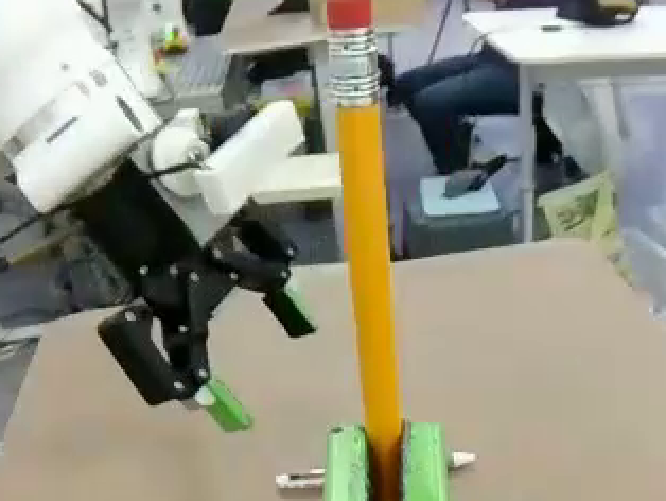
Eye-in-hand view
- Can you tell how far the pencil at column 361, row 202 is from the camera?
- 125mm
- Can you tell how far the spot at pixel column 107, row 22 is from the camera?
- 2238mm
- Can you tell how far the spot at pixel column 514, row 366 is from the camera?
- 613mm
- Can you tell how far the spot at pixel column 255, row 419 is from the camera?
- 595mm
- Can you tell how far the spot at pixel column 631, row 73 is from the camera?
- 1617mm
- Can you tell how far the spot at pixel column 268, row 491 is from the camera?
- 520mm
